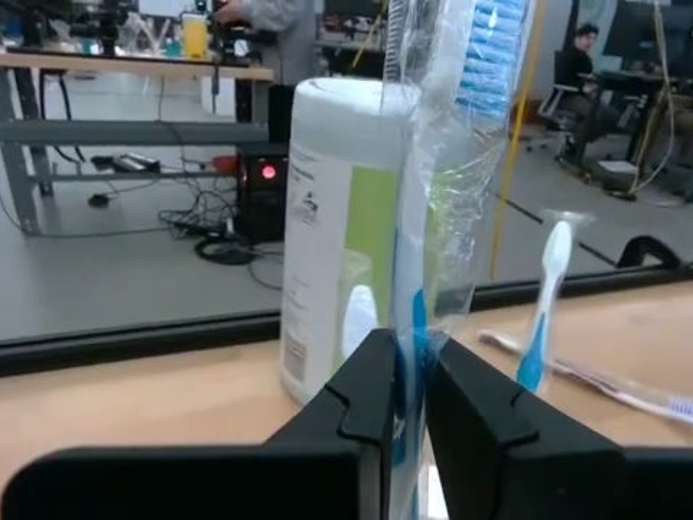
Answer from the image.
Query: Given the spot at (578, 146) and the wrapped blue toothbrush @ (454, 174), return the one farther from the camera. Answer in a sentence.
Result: Comparing how far the spot at (578, 146) and the wrapped blue toothbrush @ (454, 174) are from the camera, the farther is the spot at (578, 146).
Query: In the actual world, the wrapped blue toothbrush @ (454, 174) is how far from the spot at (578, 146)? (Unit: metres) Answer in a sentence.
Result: The segment joining the wrapped blue toothbrush @ (454, 174) and the spot at (578, 146) has a length of 5.07 m.
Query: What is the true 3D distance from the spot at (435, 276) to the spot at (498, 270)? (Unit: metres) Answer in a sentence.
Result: Between the spot at (435, 276) and the spot at (498, 270), the distance is 2.54 m.
